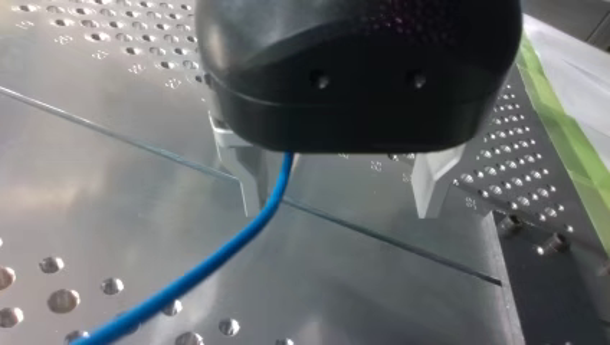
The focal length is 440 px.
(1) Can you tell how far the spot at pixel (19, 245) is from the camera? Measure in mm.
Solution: 142 mm.
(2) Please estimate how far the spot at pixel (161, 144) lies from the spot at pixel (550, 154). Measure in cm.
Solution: 29.5 cm.
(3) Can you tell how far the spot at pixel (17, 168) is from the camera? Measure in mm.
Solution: 163 mm.
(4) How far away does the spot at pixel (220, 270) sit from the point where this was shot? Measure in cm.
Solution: 16.3 cm.
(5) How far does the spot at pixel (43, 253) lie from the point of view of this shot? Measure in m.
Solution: 0.143 m.
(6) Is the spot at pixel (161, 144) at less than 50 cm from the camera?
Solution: Yes.
